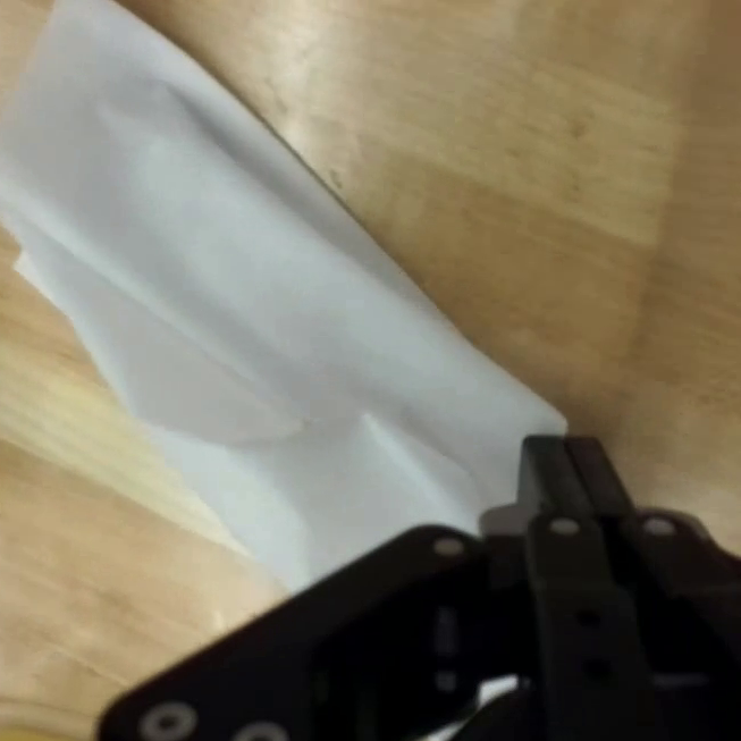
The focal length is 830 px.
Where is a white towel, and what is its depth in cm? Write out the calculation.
Pixel: (335, 421)
Endpoints: (129, 408), (334, 200)
Apparent span = sqrt((334 - 129)^2 + (408 - 200)^2) = 292 px
Real span: about 7.0 cm
Distance = focal length * real span / apparent span = 830 * 7.0 / 292 = 19.9 cm
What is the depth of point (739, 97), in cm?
15.7
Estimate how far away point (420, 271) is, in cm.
18.0
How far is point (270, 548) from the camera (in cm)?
19.8
